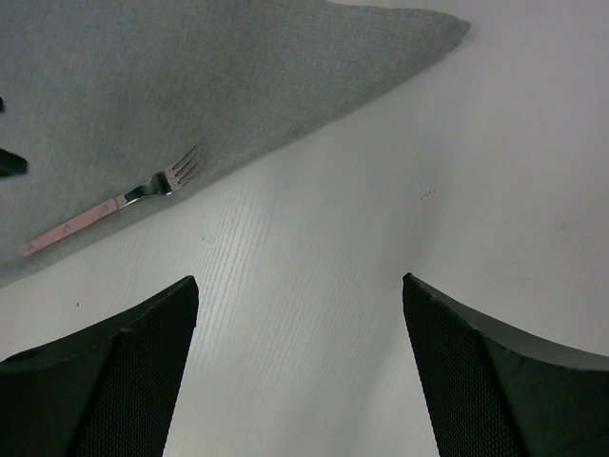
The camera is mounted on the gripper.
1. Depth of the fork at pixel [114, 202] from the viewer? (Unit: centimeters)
35.1 centimeters
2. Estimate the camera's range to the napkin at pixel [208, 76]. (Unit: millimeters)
337 millimeters
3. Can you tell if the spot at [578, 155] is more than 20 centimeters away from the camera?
Yep
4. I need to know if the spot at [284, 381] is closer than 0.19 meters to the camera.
Nope
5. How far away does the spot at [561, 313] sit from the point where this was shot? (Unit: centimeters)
29.0 centimeters
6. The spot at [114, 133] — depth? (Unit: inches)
13.9 inches
